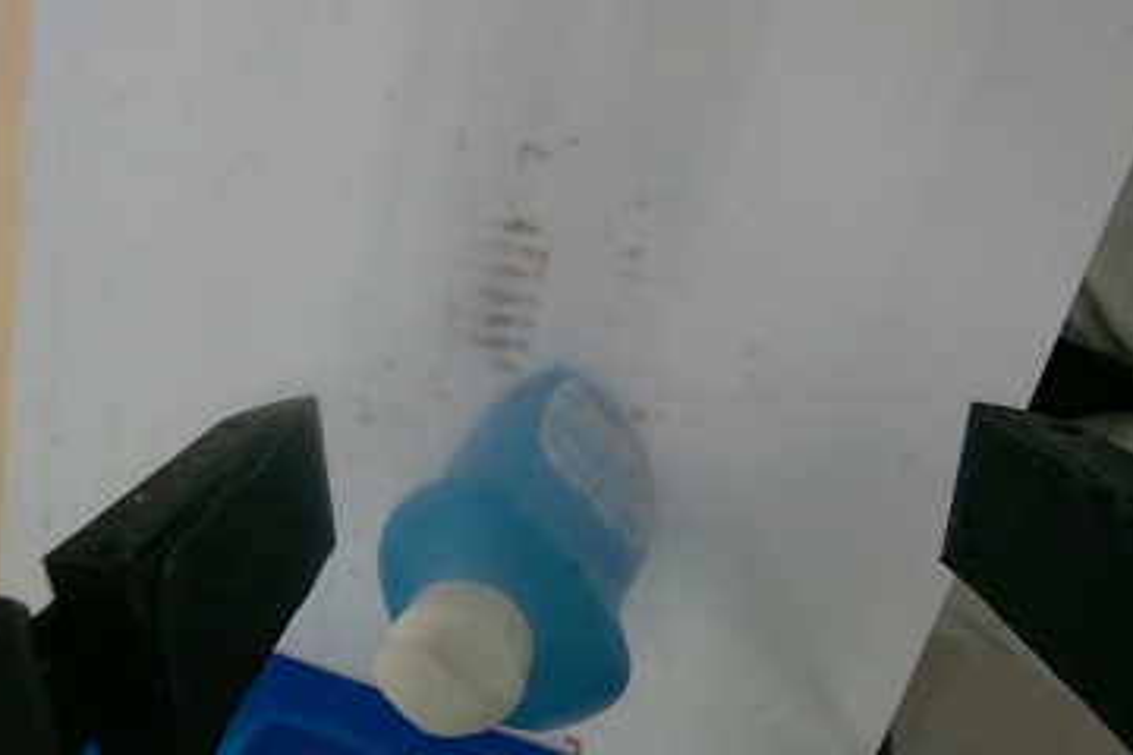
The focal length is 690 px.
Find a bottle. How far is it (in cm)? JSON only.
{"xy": [530, 545], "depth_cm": 17.1}
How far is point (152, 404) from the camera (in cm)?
36.8
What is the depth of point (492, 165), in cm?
31.3
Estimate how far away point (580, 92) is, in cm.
30.1
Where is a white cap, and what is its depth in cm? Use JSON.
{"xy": [451, 671], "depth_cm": 14.3}
